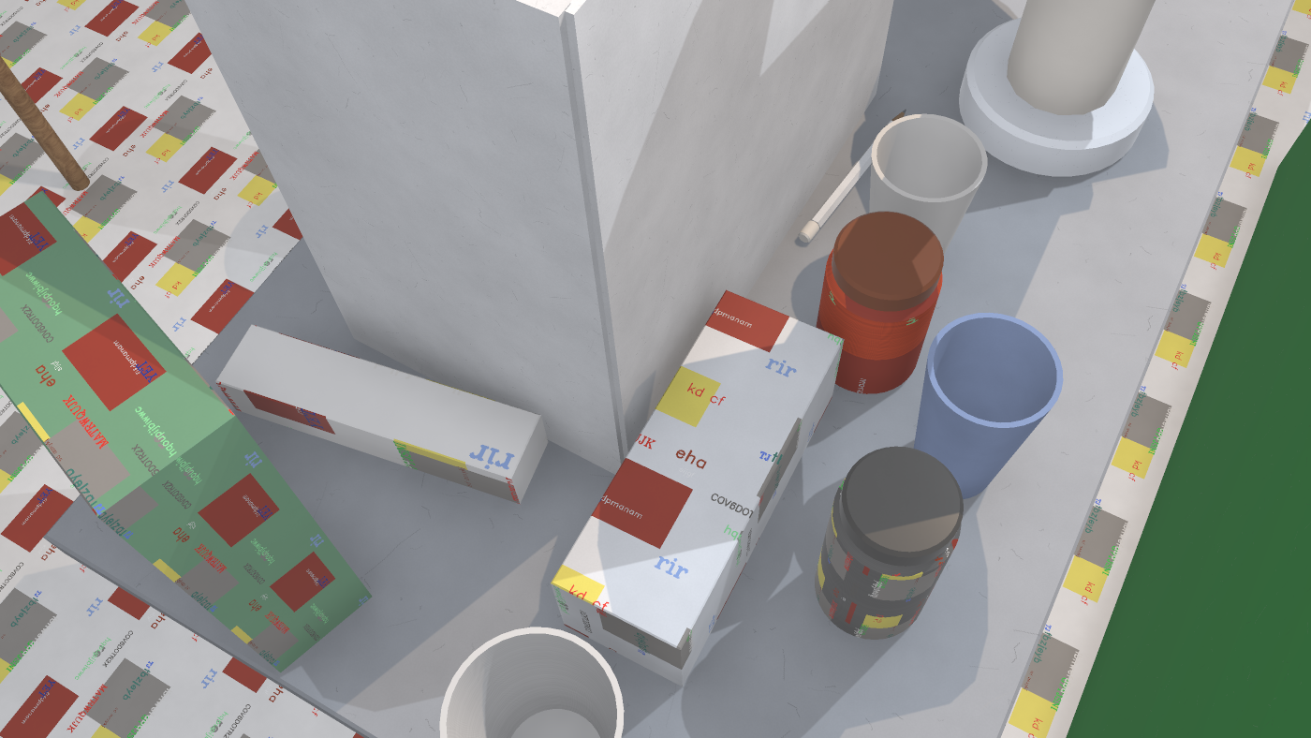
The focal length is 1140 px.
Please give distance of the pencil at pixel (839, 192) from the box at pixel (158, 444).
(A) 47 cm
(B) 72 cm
A
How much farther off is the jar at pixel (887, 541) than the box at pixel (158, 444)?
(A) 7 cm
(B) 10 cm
A
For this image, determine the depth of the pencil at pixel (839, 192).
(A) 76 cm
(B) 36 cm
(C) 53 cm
A
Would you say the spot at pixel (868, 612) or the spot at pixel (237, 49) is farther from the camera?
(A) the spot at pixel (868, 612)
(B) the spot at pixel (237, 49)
A
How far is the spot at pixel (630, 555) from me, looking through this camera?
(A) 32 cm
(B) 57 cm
B
